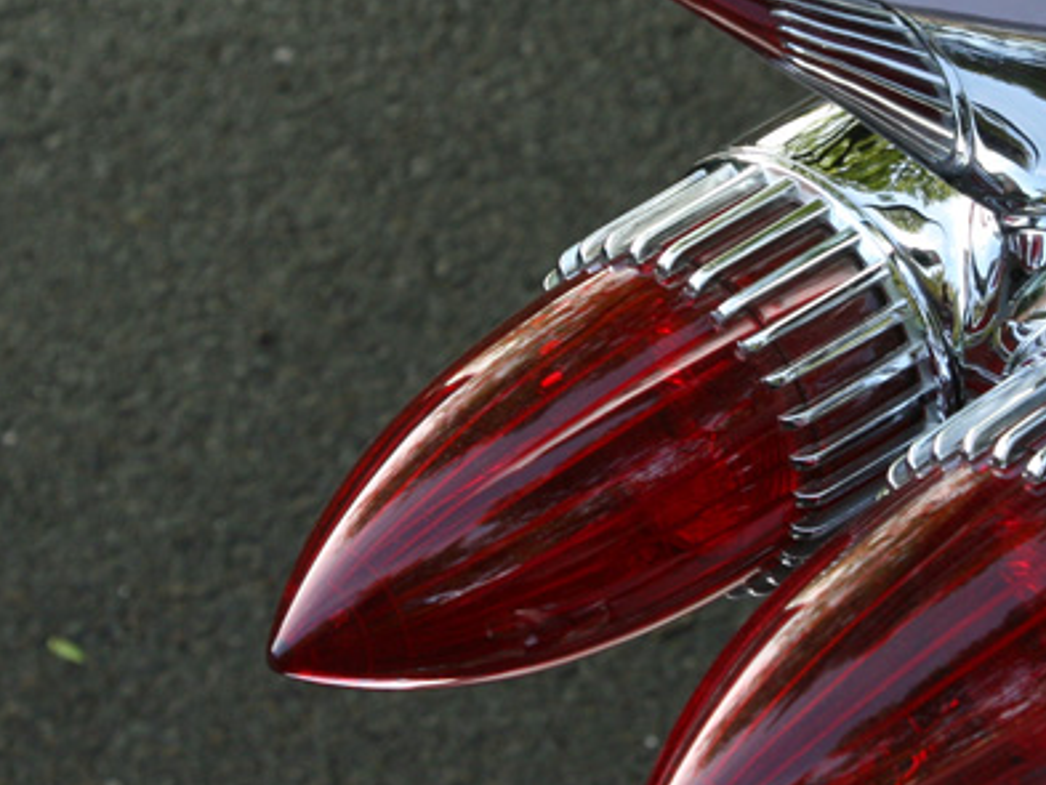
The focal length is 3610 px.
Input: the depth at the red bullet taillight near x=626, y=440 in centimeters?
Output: 72.8 centimeters
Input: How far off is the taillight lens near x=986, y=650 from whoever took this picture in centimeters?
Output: 66.0 centimeters
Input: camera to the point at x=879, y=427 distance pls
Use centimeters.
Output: 73.0 centimeters
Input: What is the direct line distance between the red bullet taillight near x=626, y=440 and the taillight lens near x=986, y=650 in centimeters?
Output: 10.3 centimeters
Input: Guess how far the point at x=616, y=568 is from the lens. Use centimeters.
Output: 73.7 centimeters
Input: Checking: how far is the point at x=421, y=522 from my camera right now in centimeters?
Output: 72.8 centimeters
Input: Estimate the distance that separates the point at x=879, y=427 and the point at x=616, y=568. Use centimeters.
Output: 6.2 centimeters
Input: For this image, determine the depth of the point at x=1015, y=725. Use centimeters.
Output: 65.8 centimeters
